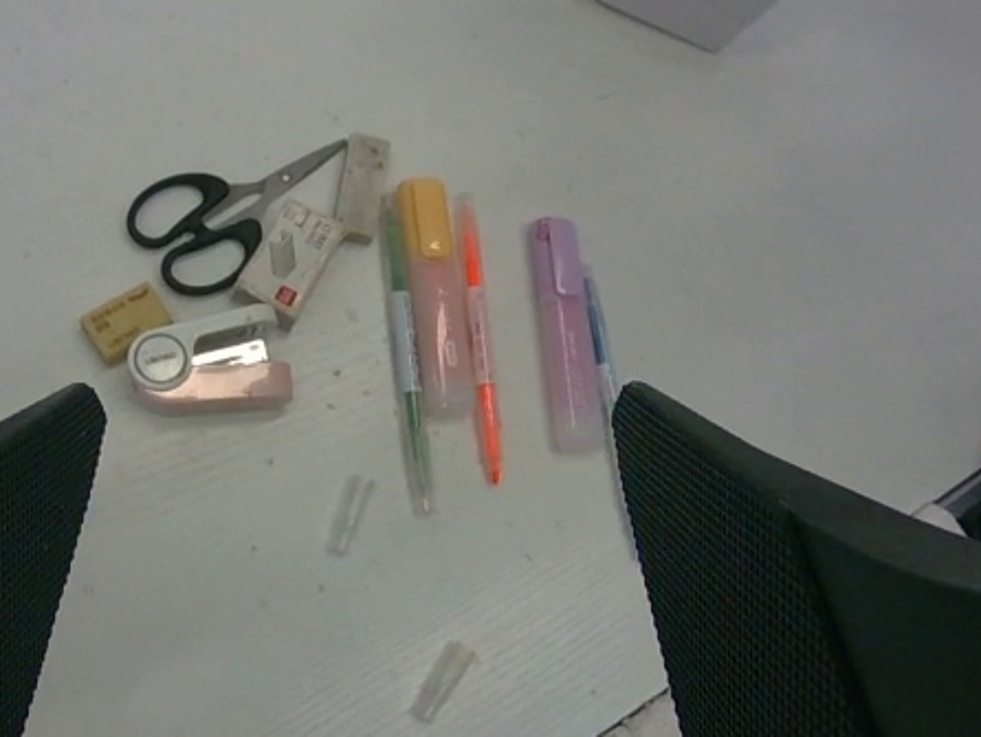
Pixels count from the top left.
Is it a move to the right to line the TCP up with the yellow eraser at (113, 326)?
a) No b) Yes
a) No
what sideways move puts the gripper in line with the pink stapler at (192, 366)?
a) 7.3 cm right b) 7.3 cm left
b) 7.3 cm left
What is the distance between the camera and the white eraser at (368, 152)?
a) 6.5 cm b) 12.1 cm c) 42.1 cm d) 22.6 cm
c) 42.1 cm
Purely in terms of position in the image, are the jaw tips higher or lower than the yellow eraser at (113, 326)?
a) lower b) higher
a) lower
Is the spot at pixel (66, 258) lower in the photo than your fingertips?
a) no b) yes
a) no
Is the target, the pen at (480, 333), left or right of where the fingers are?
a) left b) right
b) right
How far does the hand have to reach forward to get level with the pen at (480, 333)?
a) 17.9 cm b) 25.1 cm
a) 17.9 cm
